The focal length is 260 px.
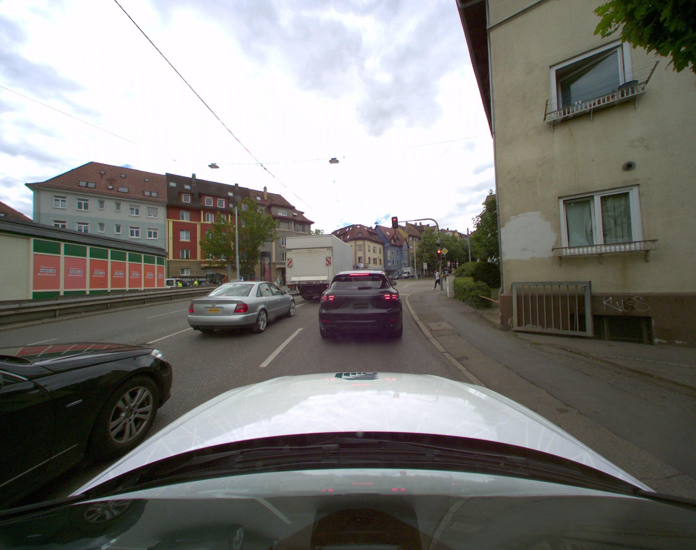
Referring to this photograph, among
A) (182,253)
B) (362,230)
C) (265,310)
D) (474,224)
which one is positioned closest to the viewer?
(265,310)

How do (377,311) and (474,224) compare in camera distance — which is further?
(474,224)

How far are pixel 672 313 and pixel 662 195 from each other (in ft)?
7.08

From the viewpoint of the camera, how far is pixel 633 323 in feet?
16.8

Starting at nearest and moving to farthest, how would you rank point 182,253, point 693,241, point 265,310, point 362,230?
point 693,241
point 265,310
point 182,253
point 362,230

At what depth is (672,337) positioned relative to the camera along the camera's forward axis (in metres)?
4.73

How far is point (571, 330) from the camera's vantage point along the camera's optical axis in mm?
5428

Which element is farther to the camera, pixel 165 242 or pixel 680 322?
pixel 165 242

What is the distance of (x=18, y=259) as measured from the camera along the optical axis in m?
10.5

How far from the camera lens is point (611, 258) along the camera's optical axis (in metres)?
5.28

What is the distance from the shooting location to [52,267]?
11.6 meters

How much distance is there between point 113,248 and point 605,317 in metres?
21.0

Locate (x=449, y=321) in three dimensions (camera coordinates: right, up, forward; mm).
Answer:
(2705, -1328, 7324)

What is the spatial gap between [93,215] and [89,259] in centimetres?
3503

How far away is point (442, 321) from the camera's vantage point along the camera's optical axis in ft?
24.3

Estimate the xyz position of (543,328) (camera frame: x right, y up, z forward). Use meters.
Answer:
(4.19, -1.19, 5.72)

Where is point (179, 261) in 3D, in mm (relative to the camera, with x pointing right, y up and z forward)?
(-29084, 1882, 43684)

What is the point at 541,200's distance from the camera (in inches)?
234

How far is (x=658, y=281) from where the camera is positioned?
4.90 metres

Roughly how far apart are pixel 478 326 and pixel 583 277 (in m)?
2.36

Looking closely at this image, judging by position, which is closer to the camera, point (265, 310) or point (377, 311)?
point (377, 311)

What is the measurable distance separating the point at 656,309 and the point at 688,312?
0.39 m

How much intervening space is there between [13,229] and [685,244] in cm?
2008
